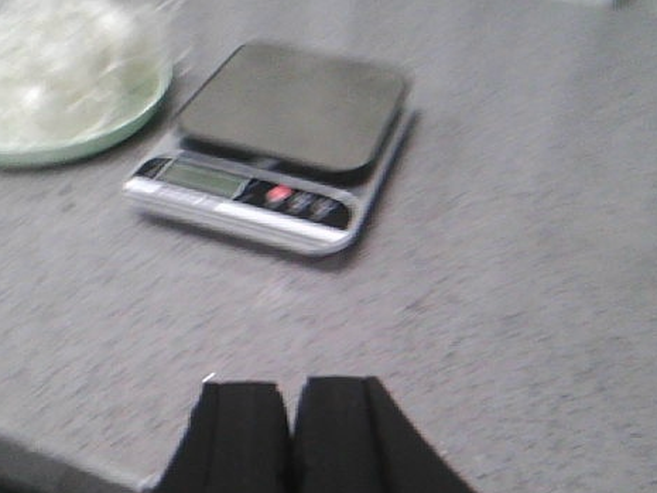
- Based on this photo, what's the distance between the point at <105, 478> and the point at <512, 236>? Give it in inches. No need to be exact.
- 11 in
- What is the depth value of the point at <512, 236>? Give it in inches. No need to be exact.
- 17 in
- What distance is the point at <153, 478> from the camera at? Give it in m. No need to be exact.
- 0.30 m
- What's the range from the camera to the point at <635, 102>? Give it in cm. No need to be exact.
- 58 cm
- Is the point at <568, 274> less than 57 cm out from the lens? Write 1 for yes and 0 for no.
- 1
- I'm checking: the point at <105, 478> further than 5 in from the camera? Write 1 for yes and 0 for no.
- 1
